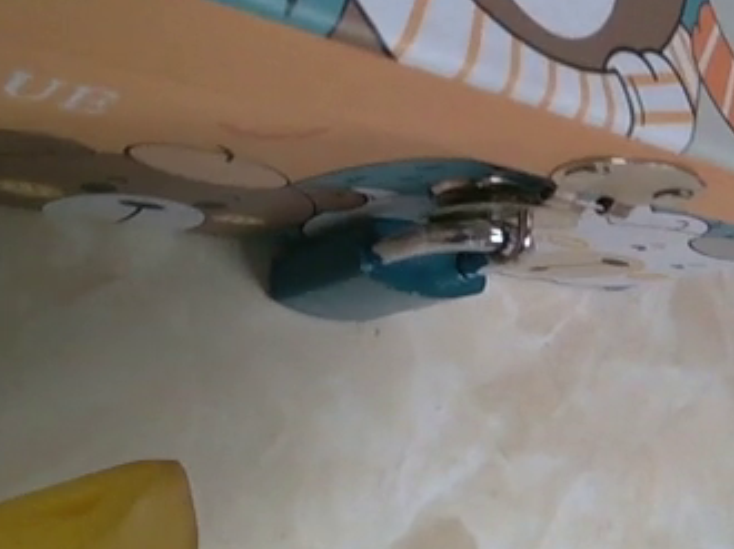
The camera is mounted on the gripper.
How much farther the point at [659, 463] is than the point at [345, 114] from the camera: 0.11 meters.
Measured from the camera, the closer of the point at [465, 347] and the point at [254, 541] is the point at [254, 541].
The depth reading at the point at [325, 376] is 0.15 meters.
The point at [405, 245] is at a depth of 0.11 meters.
